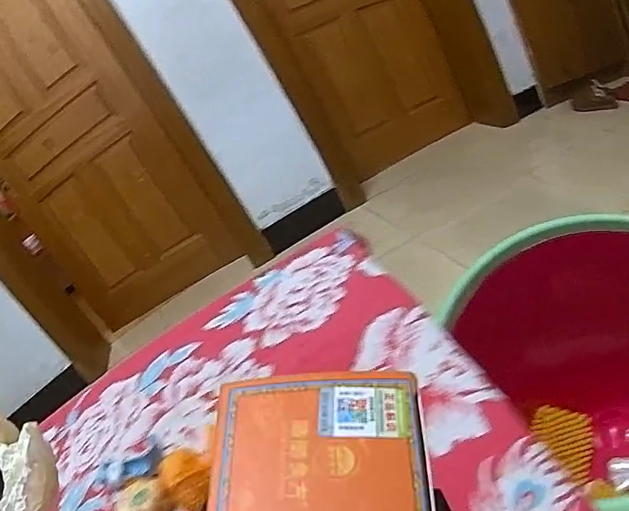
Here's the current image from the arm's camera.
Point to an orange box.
x=314, y=477

